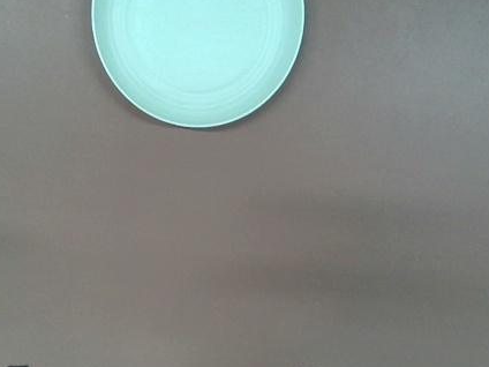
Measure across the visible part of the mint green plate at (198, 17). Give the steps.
True size ≈ 22.4 cm
Opposite edges: (93, 32), (302, 32)
Size in pixels = 302 - 93 = 209 px
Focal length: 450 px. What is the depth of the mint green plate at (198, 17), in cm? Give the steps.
Depth = focal length × true size / size in pixels = 450 × 22.4 / 209 = 48.2 cm
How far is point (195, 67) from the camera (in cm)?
50.3
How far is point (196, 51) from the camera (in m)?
0.50
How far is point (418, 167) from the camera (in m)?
0.54
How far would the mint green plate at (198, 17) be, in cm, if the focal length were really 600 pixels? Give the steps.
Depth = focal length × true size / size in pixels = 600 × 22.4 / 209 = 64.3 cm
